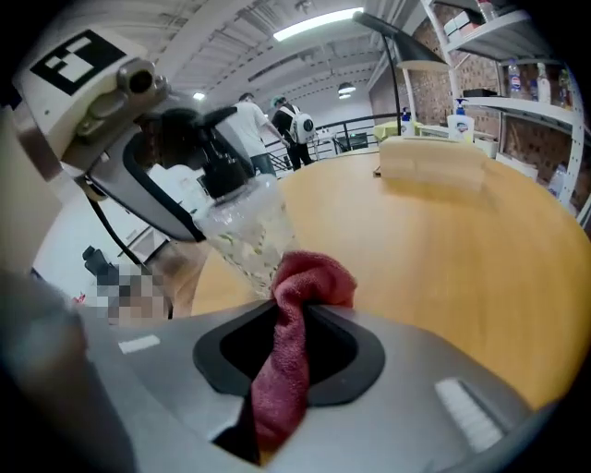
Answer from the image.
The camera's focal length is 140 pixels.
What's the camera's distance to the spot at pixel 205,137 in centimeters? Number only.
7.9

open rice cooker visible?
No.

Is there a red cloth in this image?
Yes.

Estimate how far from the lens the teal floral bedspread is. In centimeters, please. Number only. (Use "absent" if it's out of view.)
absent

